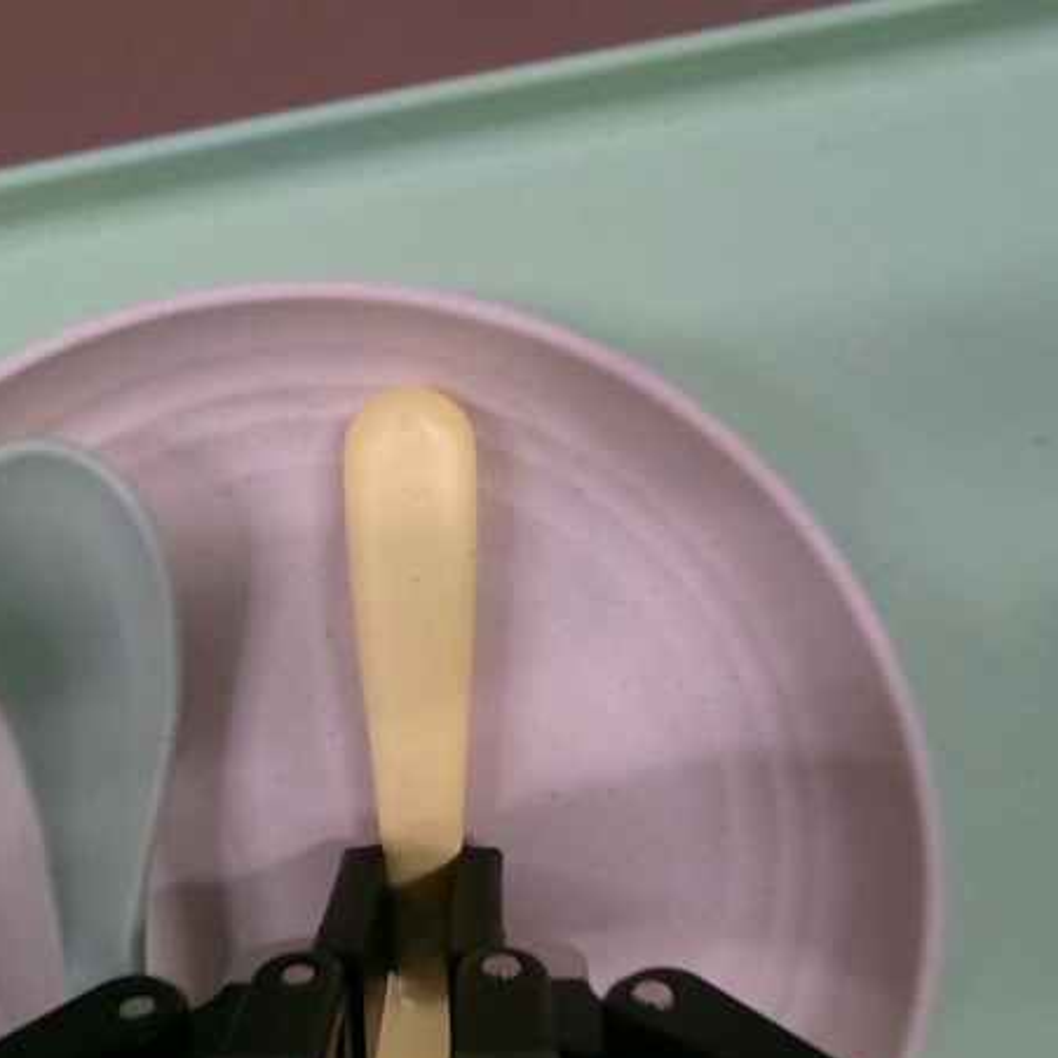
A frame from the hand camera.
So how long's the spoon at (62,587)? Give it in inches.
~3.0 in.

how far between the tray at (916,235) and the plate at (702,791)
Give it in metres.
~0.108 m.

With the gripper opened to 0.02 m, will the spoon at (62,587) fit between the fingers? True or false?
False.

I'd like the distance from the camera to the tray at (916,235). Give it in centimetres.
~16.3 cm.

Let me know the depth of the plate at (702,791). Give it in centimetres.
~16.7 cm.

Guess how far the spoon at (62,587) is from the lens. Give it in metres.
~0.149 m.

